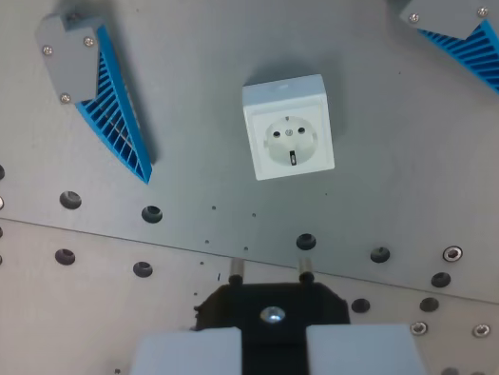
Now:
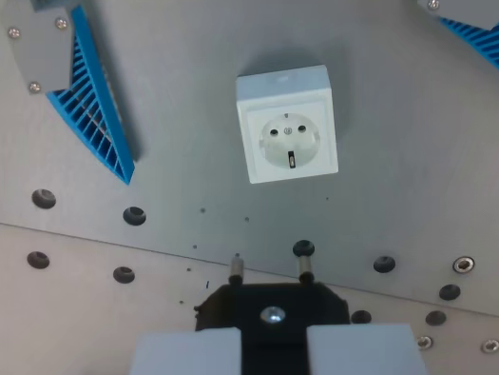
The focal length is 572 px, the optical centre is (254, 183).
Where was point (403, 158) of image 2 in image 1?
[393, 156]
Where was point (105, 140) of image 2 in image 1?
[126, 145]
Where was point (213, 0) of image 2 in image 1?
[220, 19]
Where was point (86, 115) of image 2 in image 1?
[110, 123]
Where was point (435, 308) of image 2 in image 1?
[428, 295]
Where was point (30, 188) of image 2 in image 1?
[58, 191]
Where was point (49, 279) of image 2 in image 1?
[75, 274]
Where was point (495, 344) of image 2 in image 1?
[486, 328]
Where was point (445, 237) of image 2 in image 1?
[434, 228]
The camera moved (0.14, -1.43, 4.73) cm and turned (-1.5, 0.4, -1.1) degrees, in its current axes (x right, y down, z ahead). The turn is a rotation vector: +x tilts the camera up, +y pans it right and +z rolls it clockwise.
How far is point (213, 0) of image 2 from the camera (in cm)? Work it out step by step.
Match in image 1: (220, 19)
Lens distortion: small
With the camera's turn undone = (220, 19) rotated by (1.5, -0.4, 1.1) degrees = (219, 2)
Disparity in x = 219 − 213 = 6 px, too small to triangulate
Depth ≈ 37.9 cm
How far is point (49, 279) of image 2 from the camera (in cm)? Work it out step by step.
Match in image 1: (75, 274)
Lens distortion: small
With the camera's turn undone = (75, 274) rotated by (1.5, -0.4, 1.1) degrees = (70, 255)
Disparity in y = 255 − 279 = -24 px
Pixels from centre = 255 − 183 = 72 px
Depth = (focal length × move down − pixels from centre × move ahead) ÷ disparity = (572 × (-1.43) − 72 × 4.73) ÷ (-24) = (-817.96 − 340.56) ÷ (-24) = -1158.52 ÷ (-24) = 48.3 cm
